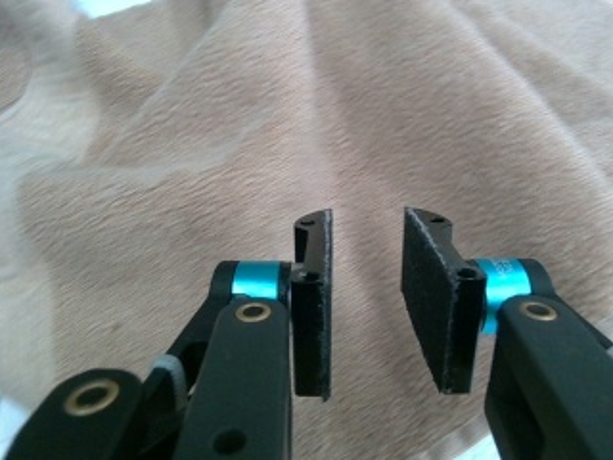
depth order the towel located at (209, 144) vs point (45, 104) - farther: Point (45, 104)
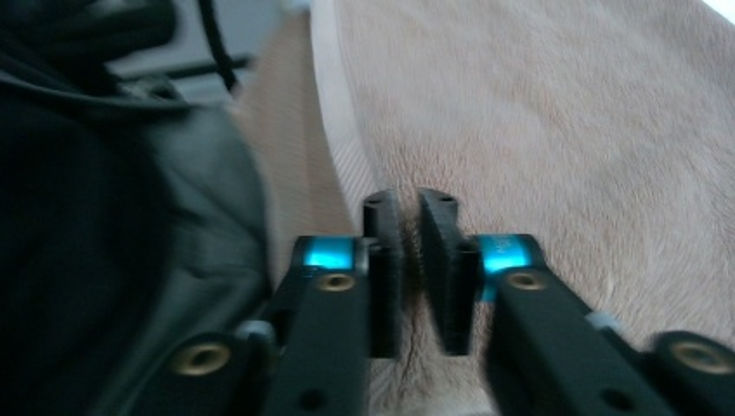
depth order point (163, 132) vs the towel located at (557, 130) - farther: Point (163, 132)
